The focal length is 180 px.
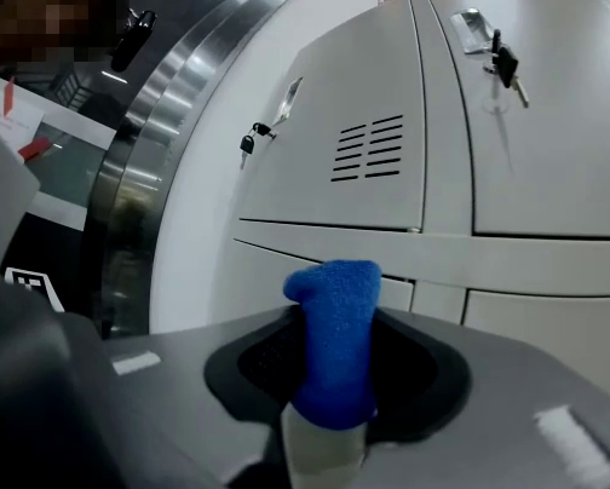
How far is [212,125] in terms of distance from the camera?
29.7 centimetres

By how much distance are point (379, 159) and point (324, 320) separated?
0.12m

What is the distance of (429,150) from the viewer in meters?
0.10

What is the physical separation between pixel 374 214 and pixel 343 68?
23.0cm

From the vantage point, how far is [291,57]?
1.159ft

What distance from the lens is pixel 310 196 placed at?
0.18m

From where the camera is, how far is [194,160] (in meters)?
0.29

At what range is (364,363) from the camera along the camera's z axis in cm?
8.2

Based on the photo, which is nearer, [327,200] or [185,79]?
[327,200]

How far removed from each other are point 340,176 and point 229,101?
0.34 metres

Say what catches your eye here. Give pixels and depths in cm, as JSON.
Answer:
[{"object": "blue cloth", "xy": [337, 329], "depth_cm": 8.5}]

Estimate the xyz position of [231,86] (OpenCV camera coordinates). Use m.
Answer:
(-0.169, -0.322, 0.295)

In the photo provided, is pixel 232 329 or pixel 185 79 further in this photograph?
pixel 185 79

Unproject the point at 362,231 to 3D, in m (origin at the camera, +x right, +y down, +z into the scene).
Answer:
(0.042, -0.009, 0.130)

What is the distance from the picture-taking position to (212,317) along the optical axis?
12.21 inches

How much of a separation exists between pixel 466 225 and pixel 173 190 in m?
0.39

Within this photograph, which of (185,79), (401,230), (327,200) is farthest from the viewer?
(185,79)

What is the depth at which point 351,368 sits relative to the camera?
0.08 metres
